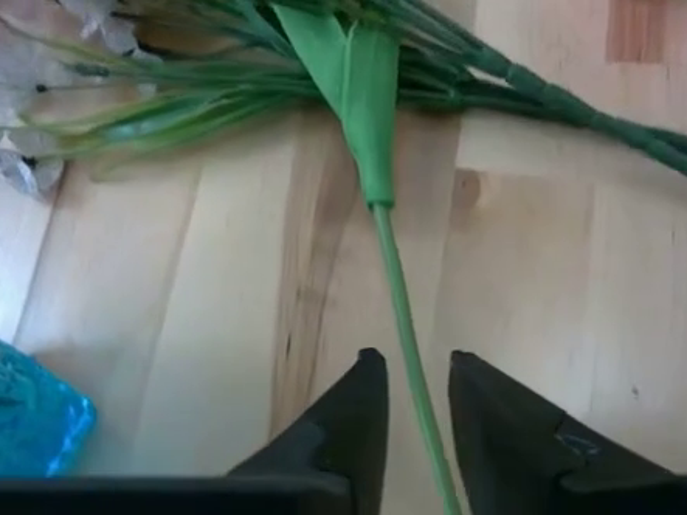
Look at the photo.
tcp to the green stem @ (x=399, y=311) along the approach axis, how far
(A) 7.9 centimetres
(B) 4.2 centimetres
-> B
